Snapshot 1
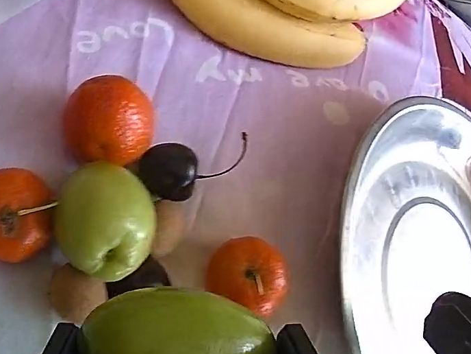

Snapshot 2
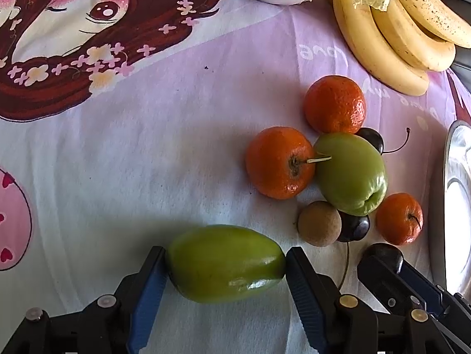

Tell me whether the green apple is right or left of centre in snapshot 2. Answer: right
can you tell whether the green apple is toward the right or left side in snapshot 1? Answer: left
